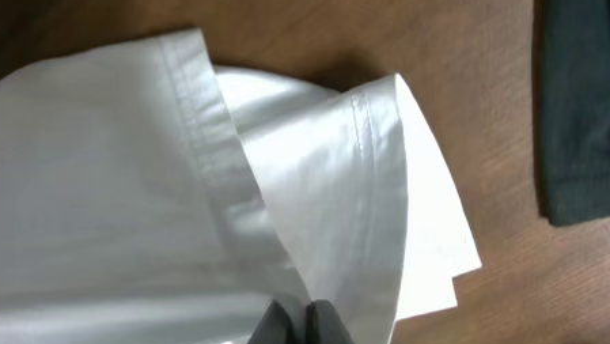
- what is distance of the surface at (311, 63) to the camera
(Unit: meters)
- Roughly 0.210 m.
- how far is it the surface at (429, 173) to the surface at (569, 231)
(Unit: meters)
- They're about 0.078 m apart.
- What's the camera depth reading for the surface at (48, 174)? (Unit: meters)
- The surface at (48, 174) sits about 0.214 m away.
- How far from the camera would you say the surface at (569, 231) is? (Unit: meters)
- About 0.223 m.
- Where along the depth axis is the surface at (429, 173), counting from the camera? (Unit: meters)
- About 0.219 m from the camera.
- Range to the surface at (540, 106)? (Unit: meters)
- About 0.201 m.
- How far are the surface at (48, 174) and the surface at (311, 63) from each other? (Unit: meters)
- Approximately 0.139 m.
